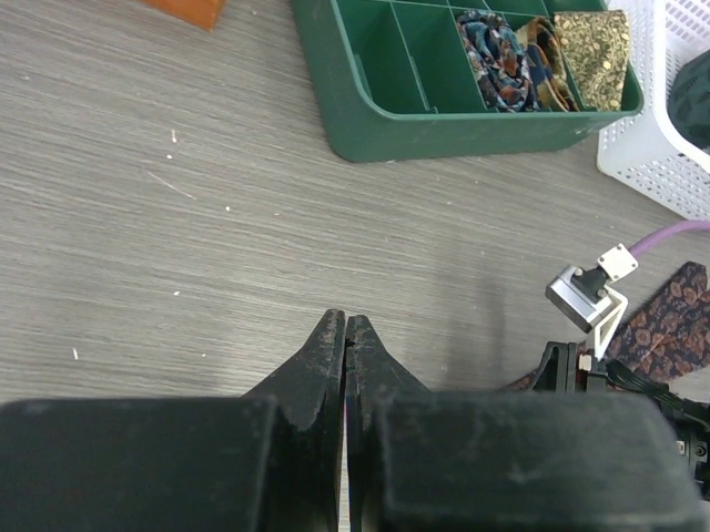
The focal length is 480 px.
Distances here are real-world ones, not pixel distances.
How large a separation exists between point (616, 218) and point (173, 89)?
0.452 meters

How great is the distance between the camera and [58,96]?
326 mm

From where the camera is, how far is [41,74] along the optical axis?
0.325m

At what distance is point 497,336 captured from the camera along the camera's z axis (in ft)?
1.345

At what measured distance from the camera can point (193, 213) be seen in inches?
13.35

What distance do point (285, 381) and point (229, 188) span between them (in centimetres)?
28.7

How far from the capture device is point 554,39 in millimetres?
438

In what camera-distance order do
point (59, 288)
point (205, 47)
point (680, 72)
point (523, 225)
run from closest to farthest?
1. point (59, 288)
2. point (205, 47)
3. point (523, 225)
4. point (680, 72)

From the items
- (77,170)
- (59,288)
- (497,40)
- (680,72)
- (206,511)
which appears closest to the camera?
(206,511)

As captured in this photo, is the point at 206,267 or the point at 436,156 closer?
the point at 206,267

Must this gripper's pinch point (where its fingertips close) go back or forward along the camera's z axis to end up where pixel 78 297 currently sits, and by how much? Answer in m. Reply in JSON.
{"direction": "forward", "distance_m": 0.147}

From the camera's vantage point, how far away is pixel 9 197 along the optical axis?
0.973 ft

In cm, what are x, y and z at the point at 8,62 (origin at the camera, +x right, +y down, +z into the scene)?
(-23.5, -13.8, 32.0)

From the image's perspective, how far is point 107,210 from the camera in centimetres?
31.7

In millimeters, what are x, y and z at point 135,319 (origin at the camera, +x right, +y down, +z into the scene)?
(-140, 34, 305)

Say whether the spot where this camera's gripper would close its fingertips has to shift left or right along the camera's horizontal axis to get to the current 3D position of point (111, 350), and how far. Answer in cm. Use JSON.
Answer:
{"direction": "left", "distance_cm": 14.8}

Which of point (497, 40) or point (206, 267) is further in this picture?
point (497, 40)

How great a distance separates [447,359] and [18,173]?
1.082 ft

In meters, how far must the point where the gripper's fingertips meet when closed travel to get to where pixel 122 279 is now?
0.217

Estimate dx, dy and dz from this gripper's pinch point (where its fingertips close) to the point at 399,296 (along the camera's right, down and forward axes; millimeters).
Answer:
(40, 6, 235)

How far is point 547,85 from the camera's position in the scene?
0.409 metres

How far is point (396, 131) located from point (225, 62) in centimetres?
15.4

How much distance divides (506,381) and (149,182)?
0.319 m

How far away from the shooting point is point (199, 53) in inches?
14.83

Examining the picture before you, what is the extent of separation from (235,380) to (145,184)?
0.150 meters

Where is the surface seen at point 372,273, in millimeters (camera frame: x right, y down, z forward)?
(14, 6, 381)

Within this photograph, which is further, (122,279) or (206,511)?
(122,279)
